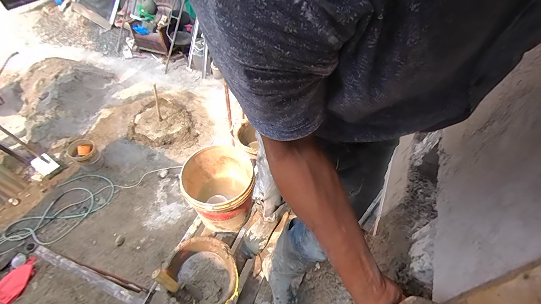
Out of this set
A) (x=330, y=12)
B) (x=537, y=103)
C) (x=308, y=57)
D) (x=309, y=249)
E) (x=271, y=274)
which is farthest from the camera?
(x=271, y=274)

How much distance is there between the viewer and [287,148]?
1.009ft

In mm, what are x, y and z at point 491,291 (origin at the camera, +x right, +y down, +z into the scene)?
(263, 167, 281)

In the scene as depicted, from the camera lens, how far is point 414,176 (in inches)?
29.03

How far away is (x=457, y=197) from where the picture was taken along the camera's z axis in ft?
1.44

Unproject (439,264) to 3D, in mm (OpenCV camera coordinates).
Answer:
(290, 193, 406)

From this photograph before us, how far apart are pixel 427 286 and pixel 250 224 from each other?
33.82 inches

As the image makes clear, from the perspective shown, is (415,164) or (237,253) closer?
(415,164)

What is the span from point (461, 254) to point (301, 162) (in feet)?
0.98

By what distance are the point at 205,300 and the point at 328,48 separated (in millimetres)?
1071

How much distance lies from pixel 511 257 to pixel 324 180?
24.0 cm

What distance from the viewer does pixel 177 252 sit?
0.96m

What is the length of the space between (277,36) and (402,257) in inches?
24.00

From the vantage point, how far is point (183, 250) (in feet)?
3.27

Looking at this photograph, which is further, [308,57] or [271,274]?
[271,274]

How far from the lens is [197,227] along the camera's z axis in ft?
4.04

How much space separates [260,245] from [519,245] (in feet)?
3.20

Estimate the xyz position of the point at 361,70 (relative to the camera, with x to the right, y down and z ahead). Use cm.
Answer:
(6.4, -5.7, 16.6)

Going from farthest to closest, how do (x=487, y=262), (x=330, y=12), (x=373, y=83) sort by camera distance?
(x=487, y=262), (x=373, y=83), (x=330, y=12)

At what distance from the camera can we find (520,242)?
28.7 cm

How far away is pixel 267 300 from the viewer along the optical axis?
3.380 ft

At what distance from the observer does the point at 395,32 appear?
0.509 feet

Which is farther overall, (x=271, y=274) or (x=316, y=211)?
(x=271, y=274)
